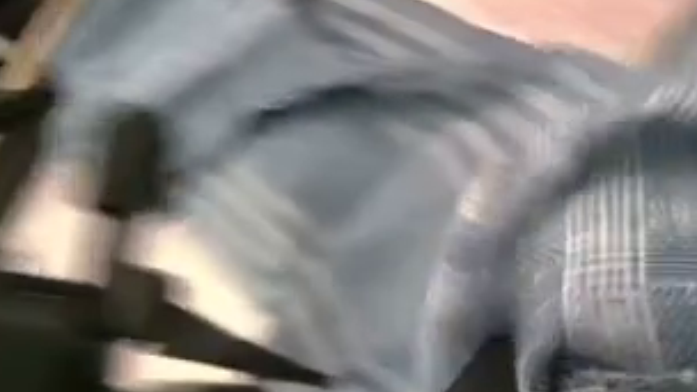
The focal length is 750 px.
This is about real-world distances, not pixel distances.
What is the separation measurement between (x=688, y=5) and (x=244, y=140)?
279 mm

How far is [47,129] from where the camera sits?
68.6cm

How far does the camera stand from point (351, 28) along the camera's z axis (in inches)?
18.99

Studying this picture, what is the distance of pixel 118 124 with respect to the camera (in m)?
0.290

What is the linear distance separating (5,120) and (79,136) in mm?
63

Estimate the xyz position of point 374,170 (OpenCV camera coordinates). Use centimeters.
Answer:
(1.6, -1.3, 41.3)

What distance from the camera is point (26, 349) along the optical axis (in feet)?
0.842

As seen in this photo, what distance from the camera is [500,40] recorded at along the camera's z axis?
1.357 feet

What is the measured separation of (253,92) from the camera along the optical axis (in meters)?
0.506

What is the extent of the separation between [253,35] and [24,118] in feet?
0.816

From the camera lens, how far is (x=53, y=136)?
679 mm

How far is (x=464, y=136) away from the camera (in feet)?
1.287

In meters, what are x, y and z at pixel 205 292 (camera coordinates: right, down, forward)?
(-0.084, 0.059, 0.460)

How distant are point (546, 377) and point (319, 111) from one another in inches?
15.26

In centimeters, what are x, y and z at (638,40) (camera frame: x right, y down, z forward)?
(14.5, -7.8, 36.1)

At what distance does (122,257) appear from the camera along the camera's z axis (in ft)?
0.915
